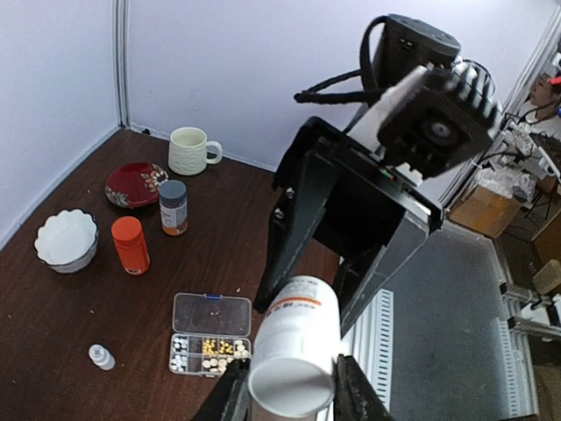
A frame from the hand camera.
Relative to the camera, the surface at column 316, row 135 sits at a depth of 16.2 cm.
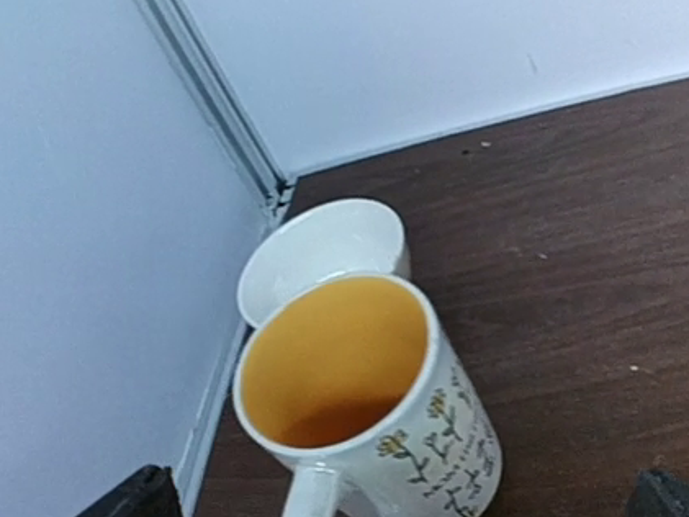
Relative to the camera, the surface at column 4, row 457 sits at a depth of 27.9 cm.
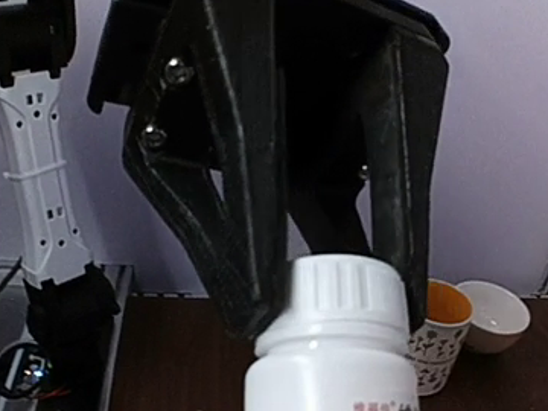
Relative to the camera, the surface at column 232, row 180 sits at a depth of 9.5 cm.
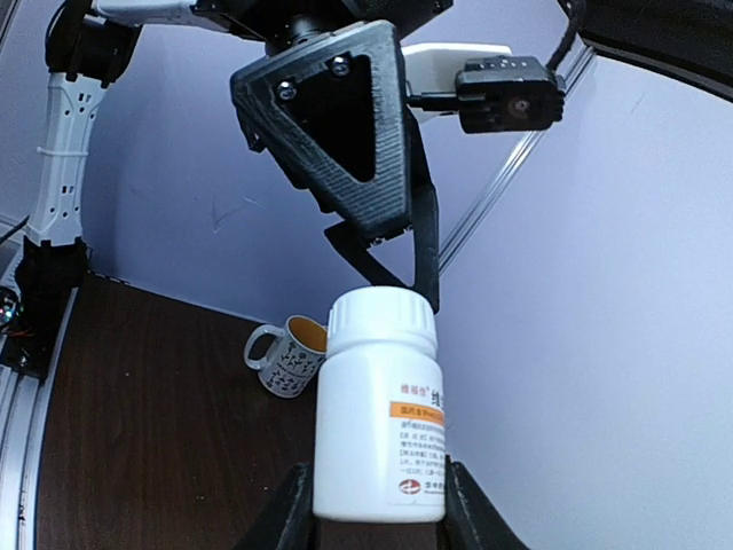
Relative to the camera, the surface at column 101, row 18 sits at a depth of 27.3 cm.
